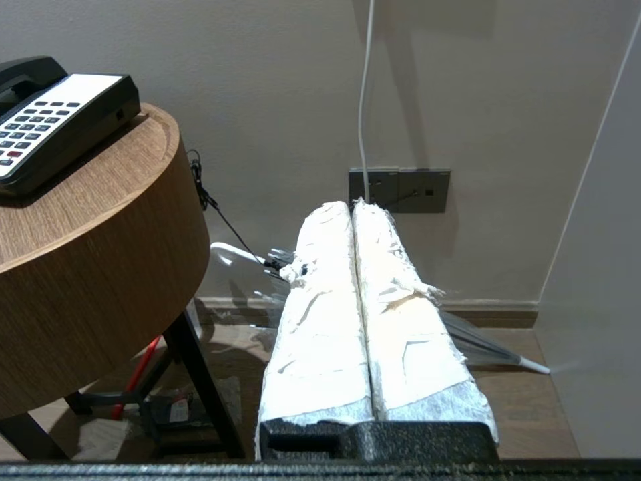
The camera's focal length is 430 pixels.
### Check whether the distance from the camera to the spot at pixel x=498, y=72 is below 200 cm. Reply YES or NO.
YES.

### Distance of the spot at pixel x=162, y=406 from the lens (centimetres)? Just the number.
83.0

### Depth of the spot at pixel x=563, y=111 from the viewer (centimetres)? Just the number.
65.8

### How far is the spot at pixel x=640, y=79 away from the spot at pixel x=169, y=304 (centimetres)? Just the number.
65.8

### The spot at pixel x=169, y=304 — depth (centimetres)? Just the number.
45.2

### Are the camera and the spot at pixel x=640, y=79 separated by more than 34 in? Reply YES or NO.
NO.

